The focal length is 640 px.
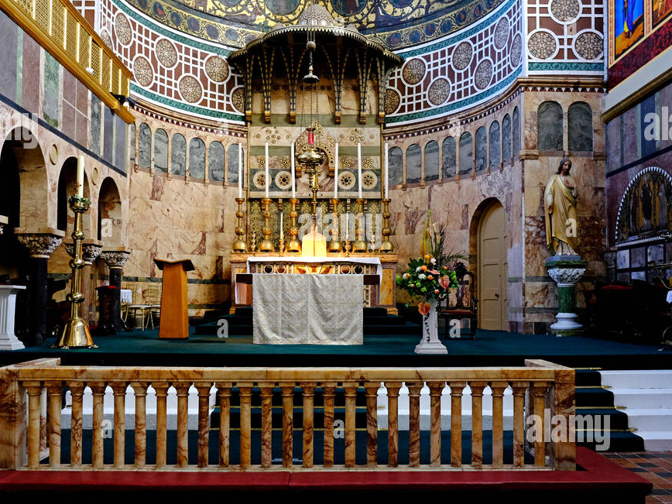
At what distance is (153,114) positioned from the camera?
1436 cm

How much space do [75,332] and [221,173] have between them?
8.42 metres

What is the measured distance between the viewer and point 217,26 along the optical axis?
15999 mm

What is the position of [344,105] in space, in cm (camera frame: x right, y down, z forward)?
(20, -372, 1628)

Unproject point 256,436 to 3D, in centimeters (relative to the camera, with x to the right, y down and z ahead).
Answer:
(-75, 174, 596)

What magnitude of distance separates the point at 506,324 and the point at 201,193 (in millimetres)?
7619

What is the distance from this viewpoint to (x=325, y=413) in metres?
4.53

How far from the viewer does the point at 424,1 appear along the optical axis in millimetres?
15840

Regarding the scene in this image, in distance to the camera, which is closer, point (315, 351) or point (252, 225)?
point (315, 351)

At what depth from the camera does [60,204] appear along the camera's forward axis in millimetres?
11432

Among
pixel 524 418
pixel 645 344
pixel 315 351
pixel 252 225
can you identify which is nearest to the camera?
pixel 524 418

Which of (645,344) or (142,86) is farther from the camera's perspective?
(142,86)

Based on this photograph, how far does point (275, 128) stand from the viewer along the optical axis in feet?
53.1

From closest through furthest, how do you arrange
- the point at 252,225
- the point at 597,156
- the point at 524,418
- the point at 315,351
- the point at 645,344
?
the point at 524,418 → the point at 315,351 → the point at 645,344 → the point at 597,156 → the point at 252,225

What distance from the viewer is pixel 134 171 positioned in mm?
13706

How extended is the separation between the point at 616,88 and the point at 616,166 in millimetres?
1488

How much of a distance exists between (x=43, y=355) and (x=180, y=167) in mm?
8280

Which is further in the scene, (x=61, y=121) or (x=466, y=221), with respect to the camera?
(x=466, y=221)

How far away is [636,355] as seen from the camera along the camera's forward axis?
723 centimetres

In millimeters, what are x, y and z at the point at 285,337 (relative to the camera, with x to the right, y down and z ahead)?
(-698, 1172, 8716)

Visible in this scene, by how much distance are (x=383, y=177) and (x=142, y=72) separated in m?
5.92

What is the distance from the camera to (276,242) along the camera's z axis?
1514cm

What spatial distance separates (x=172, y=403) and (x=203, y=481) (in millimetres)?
2870
